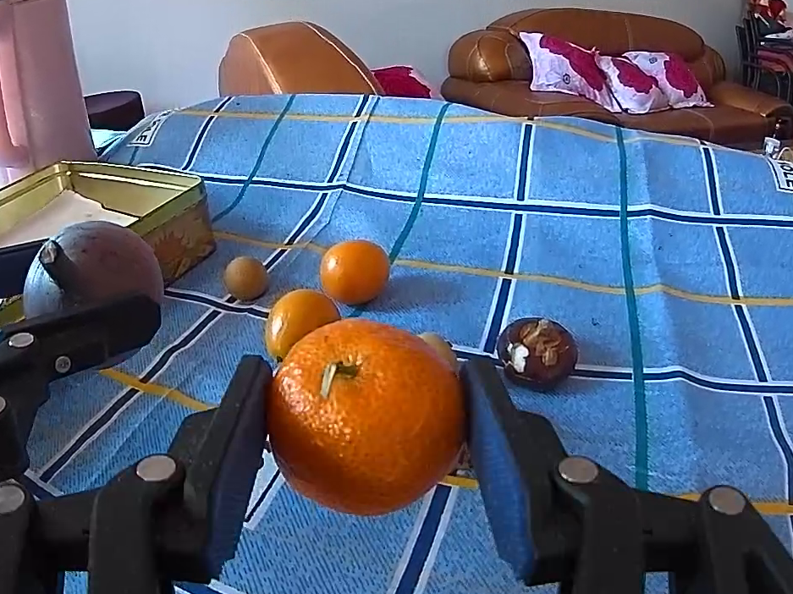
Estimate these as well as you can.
To reach the tangerine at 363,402, does the dark brown fruit at 90,261 need to go left or right, judging by the image?
=> right
Direction check: does moving the pink jug to the blue checked cloth at 735,376 mean going left or right in the image?
=> right
Is the tangerine too wide for gripper fingers that max out at 0.07 metres? Reply YES or NO.
=> NO
Answer farther or closer: relative to the camera, which way must the dark brown fruit at 90,261 move to reach the tangerine?
=> closer
On screen, must the tangerine move down or up to reach the pink jug?
=> up
Is the tangerine supposed to come closer to the camera or go farther from the camera to get to the pink jug?
=> farther
On the screen, which way vertically is the pink jug from the dark brown fruit at 90,261? Up or down?
=> up
